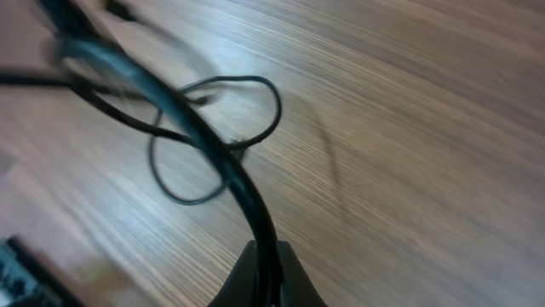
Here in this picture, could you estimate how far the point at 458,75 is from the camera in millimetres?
270

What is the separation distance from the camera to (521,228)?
0.26m

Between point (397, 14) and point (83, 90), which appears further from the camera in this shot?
point (83, 90)

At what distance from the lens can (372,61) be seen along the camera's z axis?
11.58 inches

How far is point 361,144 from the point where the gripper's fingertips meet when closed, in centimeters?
23.1

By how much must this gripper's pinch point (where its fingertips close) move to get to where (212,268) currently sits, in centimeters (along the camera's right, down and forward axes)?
(-7.4, 11.4, 26.1)

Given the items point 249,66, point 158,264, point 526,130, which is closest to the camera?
point 526,130

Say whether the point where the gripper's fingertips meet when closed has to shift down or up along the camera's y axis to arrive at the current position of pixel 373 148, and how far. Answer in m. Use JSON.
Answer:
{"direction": "up", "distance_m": 0.039}

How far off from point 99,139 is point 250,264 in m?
0.42

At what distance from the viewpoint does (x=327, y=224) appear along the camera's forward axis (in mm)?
310

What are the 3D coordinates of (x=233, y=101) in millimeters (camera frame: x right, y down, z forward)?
(-45, -63, 344)

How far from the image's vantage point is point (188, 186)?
14.37 inches

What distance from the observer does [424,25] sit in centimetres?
27.8

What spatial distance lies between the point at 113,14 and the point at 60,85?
0.483 ft

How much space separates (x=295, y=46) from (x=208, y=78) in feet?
0.39

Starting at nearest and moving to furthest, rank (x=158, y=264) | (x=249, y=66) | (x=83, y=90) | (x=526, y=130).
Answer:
1. (x=526, y=130)
2. (x=249, y=66)
3. (x=158, y=264)
4. (x=83, y=90)

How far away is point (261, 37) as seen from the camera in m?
0.33

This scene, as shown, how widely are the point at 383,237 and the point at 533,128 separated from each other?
0.17m

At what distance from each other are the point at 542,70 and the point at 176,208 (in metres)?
0.42

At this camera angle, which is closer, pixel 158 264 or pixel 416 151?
pixel 416 151

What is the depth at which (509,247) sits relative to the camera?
0.847 feet

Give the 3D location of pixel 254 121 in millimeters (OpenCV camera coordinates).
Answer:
(-19, -38, 336)

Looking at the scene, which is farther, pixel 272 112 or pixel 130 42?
pixel 130 42

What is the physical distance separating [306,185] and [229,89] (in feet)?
0.50

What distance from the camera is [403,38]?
285 mm

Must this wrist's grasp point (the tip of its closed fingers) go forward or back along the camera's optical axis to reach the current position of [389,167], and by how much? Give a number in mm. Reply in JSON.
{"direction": "forward", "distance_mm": 195}

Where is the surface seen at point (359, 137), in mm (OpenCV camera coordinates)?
(98, -16, 299)
